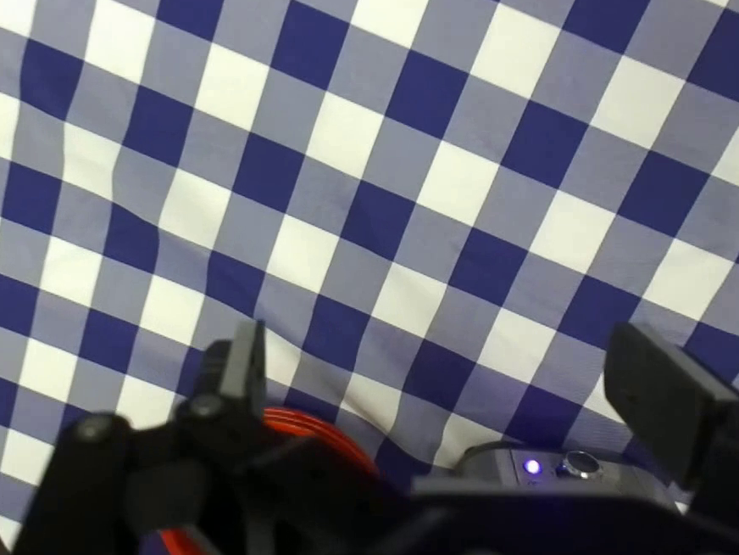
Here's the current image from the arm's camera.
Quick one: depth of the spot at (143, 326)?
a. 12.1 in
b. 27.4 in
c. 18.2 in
c

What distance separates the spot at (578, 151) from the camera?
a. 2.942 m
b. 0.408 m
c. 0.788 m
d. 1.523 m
b

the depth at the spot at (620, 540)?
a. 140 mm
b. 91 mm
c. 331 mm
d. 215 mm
b

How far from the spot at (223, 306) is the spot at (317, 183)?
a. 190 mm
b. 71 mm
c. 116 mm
c

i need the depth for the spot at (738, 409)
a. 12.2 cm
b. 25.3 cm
a

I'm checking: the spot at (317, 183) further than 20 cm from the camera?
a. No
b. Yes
b

